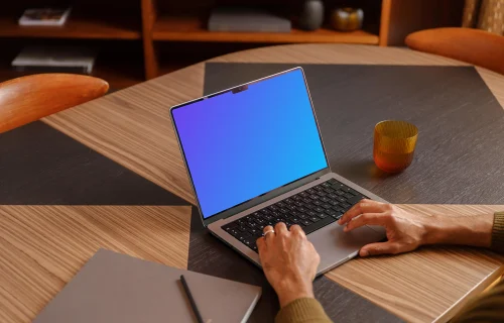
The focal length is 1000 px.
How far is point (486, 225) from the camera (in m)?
1.749
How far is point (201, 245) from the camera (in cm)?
175.0
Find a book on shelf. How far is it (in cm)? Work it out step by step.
Position in the image: (55, 60)
Edge pixels: (12, 61), (95, 59)
Apparent size = sqrt((95 - 12)^2 + (61 - 59)^2) = 83 px
True size ≈ 26.0 cm
Depth = focal length * true size / apparent size = 1000 * 26.0 / 83 = 313.3 cm
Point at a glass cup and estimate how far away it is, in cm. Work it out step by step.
Position in the image: (394, 145)
Edge pixels: (388, 172), (399, 121)
Apparent size = sqrt((399 - 388)^2 + (172 - 121)^2) = 52 px
True size ≈ 9.8 cm
Depth = focal length * true size / apparent size = 1000 * 9.8 / 52 = 188.5 cm
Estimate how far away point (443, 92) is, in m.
2.200
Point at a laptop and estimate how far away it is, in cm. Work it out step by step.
Position in the image: (267, 169)
Edge pixels: (201, 98), (352, 257)
Apparent size = sqrt((352 - 201)^2 + (257 - 98)^2) = 219 px
True size ≈ 39.6 cm
Depth = focal length * true size / apparent size = 1000 * 39.6 / 219 = 180.8 cm
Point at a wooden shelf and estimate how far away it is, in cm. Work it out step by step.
Position in the image: (293, 36)
Edge pixels: (154, 28), (378, 38)
Apparent size = sqrt((378 - 154)^2 + (38 - 28)^2) = 224 px
True size ≈ 68.8 cm
Depth = focal length * true size / apparent size = 1000 * 68.8 / 224 = 307.1 cm
